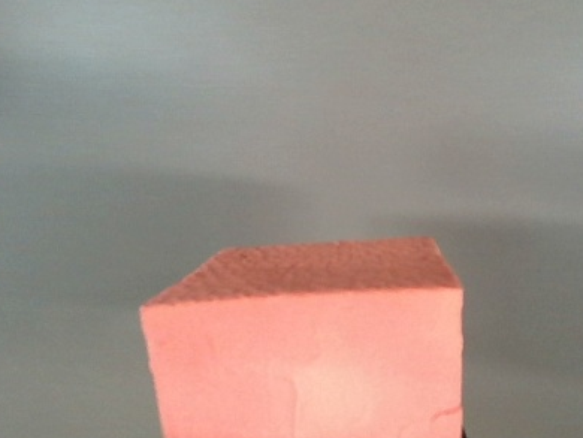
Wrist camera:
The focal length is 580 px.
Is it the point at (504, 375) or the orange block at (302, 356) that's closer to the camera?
the orange block at (302, 356)
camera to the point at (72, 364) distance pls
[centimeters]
32.3 centimeters
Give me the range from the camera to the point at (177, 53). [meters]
0.279 meters
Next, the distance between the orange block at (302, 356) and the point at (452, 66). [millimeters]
188 millimeters
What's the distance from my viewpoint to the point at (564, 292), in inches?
10.4 inches
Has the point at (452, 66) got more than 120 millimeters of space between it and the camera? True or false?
true
